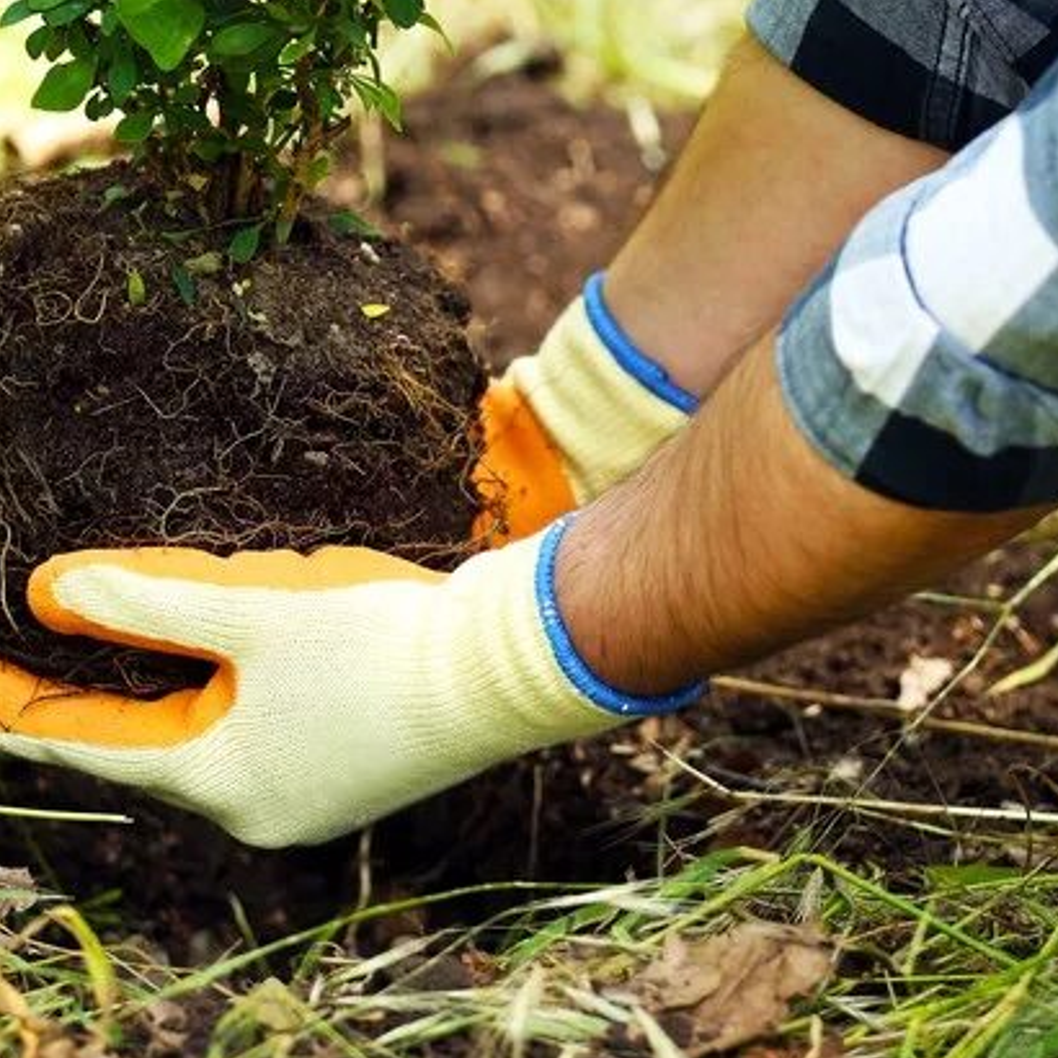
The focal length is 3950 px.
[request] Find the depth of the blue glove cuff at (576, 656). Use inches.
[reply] Maybe 43 inches.
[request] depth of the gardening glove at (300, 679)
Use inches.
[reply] It's roughly 44 inches from the lens.
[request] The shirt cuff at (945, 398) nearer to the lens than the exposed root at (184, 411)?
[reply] Yep
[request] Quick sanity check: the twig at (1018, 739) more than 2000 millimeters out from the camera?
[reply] Nope
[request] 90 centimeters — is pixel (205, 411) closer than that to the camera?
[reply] Nope
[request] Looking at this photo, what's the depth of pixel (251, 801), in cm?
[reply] Roughly 114 centimeters from the viewpoint.
